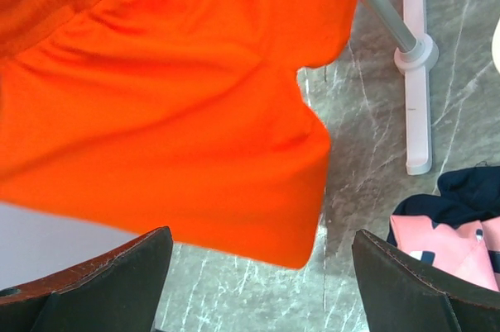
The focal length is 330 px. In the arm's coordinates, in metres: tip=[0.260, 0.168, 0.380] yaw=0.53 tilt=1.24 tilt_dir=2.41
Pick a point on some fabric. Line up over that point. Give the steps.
Fabric: at (153, 113)
Where the gripper would land: (458, 262)
Gap right in the picture ≈ -0.149 m
Gap up in the picture ≈ 0.123 m
Picture right, in the arm's axes = (cos(yaw), sin(yaw)) = (cos(0.53), sin(0.53)) = (0.863, 0.506)
Picture up, in the arm's axes = (-sin(yaw), cos(yaw)) = (-0.506, 0.863)
Move = gap right × picture right + gap up × picture up = -0.149 × (0.863, 0.506) + 0.123 × (-0.506, 0.863) = (-0.191, 0.031) m
New position = tip + move = (0.260, 0.168) + (-0.191, 0.031) = (0.069, 0.199) m
Distance to move = √((-0.191)² + 0.031²) = 0.193 m
Lined up before the move (within 0.02 m)? 0.193 ≥ 0.02, so no
